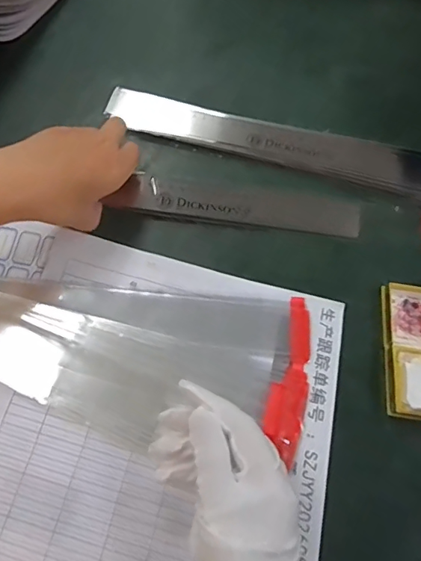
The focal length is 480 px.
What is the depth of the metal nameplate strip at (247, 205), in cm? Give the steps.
Opposite edges: (114, 192), (360, 223)
Physical span ≈ 22.9 cm
Span in the image = √((360 - 114)² + (223 - 192)²) = 248 px
Distance from the camera = focal length × physical span / span in the image = 480 × 22.9 / 248 = 44.3 cm
